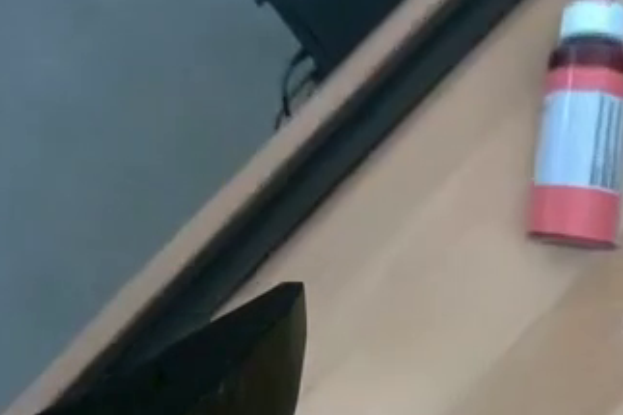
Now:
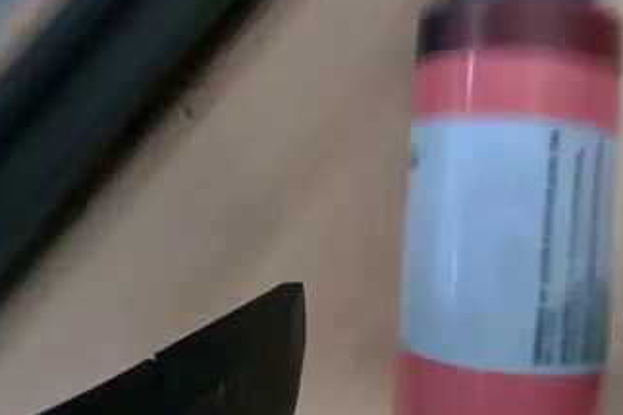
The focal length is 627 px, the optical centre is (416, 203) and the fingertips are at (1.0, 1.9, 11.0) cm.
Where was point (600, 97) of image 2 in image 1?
out of view
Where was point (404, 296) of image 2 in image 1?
[536, 162]
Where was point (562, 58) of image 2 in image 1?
[609, 72]
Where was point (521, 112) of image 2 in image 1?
[591, 91]
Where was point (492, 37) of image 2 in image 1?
[580, 62]
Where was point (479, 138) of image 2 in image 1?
[573, 100]
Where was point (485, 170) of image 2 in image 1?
[574, 112]
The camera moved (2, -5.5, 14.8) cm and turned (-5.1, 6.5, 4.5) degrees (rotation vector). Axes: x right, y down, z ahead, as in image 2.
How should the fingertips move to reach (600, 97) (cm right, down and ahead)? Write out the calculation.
Match in image 1: out of view, so can't triangulate
Estimated depth ≈ 9.7 cm
Right of the camera = (x − centre x) × depth ÷ focal length = (600 − 416) × 9.7 ÷ 627 = 2.8 cm
Down from the camera = (y − centre y) × depth ÷ focal length = (97 − 203) × 9.7 ÷ 627 = -1.6 cm
From the fingertips = (right, down, depth) − fingertips = (2.8, -1.6, 9.7) − (1.0, 1.9, 11.0) = (1.8, -3.5, -1.3) cm
Would closing now pinch that exact spot? no
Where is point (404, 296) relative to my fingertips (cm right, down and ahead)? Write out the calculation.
Match in image 1: (536, 162)
Lens distortion: small
With the camera's turn undone = (536, 162) rotated by (5.1, -6.5, -4.5) degrees = (459, 100)
Parallax in y = 100 − 296 = -196 px
Pixels from centre = 100 − 203 = -103 px
Depth = (focal length × move down − pixels from centre × move ahead) ÷ parallax = (627 × (-5.5) − (-103) × 14.8) ÷ (-196) = (-3448.5 − (-1524.4)) ÷ (-196) = -1924.1 ÷ (-196) = 9.8 cm
Right of the camera = (x − centre x) × depth ÷ focal length = (404 − 416) × 9.8 ÷ 627 = -0.2 cm
Down from the camera = (y − centre y) × depth ÷ focal length = (296 − 203) × 9.8 ÷ 627 = 1.5 cm
From the fingertips = (right, down, depth) − fingertips = (-0.2, 1.5, 9.8) − (1.0, 1.9, 11.0) = (-1.2, -0.4, -1.2) cm
Would closing now pinch that exact spot? yes
